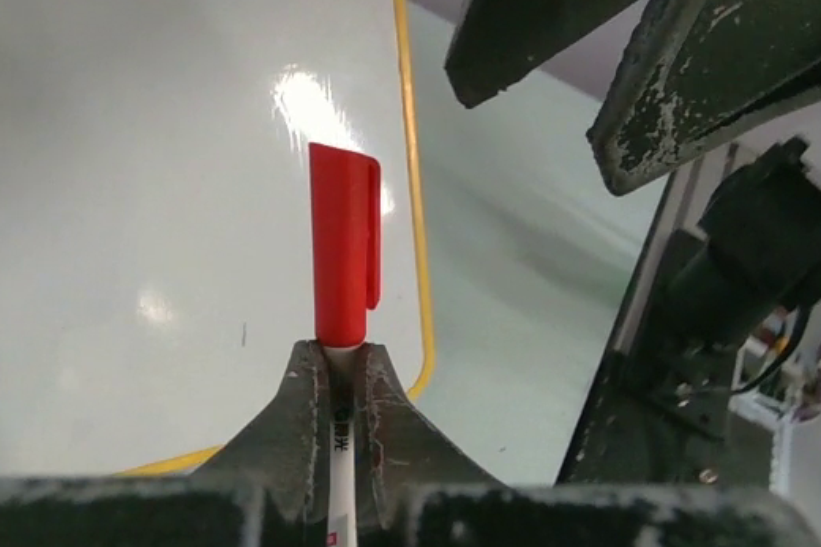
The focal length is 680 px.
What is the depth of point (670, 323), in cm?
48.5
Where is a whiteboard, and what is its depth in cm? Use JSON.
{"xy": [14, 82], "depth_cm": 27.1}
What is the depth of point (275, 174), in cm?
32.4
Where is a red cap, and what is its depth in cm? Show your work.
Pixel: (344, 171)
Endpoints: (313, 245), (379, 245)
Size in the image = 379 - 313 = 66 px
True size: about 1.4 cm
Distance from the camera = focal length * true size / size in the image = 680 * 1.4 / 66 = 14.4 cm
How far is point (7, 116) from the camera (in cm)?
27.1
